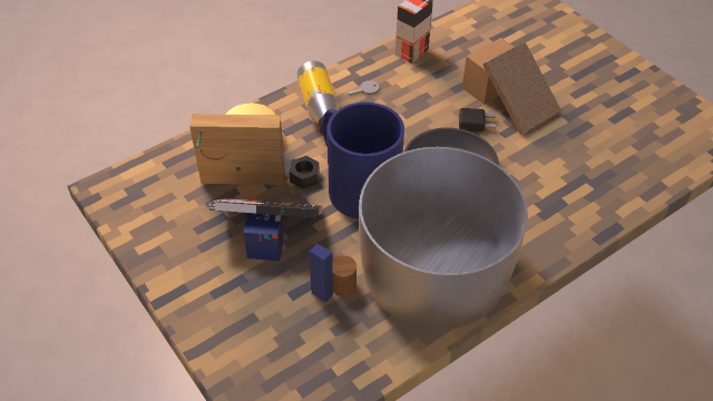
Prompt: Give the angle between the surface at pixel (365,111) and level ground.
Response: 90°

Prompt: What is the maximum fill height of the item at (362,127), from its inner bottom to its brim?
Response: 11.5 cm

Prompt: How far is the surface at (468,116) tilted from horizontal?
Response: 1°

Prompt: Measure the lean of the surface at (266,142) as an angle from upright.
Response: 0°

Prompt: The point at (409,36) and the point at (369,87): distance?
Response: 10.1 cm

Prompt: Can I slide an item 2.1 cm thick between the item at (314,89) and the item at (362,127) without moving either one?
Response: yes

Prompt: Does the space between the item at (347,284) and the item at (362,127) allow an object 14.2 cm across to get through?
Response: no

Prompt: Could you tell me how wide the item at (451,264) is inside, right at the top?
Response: 18.8 cm

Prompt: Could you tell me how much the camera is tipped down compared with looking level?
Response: 49°

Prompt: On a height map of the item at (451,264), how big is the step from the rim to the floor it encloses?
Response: 11.3 cm

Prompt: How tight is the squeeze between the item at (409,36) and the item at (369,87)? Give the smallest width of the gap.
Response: 7.3 cm

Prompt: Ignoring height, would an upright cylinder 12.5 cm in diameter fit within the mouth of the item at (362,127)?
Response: no

